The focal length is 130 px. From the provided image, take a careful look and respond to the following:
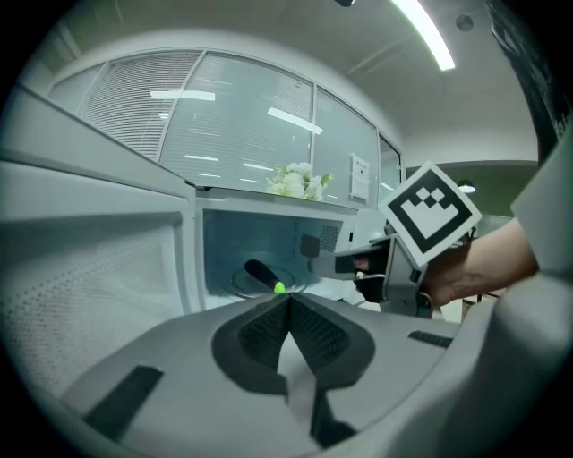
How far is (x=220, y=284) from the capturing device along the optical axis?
0.29m

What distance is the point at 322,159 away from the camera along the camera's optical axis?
42.35 inches

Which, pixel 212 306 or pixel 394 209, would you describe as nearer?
pixel 394 209

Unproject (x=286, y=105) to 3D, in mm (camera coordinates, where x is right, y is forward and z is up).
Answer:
(-12, 879, 1012)

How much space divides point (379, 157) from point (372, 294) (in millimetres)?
1983

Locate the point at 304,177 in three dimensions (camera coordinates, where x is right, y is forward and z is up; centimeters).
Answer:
(4.5, 33.8, 13.3)

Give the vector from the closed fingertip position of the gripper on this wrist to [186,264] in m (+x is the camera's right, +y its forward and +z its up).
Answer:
(-0.132, 0.031, 0.009)

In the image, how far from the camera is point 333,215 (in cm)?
27.6

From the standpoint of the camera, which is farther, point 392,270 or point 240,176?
point 240,176

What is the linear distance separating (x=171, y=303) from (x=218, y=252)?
335mm

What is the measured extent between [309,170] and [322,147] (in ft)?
3.12

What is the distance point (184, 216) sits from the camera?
133mm

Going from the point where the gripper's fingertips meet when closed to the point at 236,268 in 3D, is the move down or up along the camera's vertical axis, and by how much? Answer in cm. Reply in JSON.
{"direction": "down", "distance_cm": 7.2}

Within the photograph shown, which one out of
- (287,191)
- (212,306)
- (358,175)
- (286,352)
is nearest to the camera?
(286,352)

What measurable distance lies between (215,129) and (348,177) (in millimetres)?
1213

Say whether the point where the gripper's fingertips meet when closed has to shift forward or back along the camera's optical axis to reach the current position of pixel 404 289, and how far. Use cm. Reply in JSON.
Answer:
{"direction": "back", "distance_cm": 2.8}

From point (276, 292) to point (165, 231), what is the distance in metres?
0.22

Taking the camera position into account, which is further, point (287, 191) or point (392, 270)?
point (287, 191)

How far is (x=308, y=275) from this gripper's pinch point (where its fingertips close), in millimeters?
296

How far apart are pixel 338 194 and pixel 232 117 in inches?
42.25

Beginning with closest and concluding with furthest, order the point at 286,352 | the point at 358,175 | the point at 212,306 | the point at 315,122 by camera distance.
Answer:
the point at 286,352, the point at 212,306, the point at 315,122, the point at 358,175

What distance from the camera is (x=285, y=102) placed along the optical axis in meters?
0.87

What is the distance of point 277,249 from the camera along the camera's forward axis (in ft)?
1.72

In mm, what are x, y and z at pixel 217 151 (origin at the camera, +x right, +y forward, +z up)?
(-450, 740, 492)

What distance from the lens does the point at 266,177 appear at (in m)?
0.90

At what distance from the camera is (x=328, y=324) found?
0.06 m

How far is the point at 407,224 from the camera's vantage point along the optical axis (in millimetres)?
86
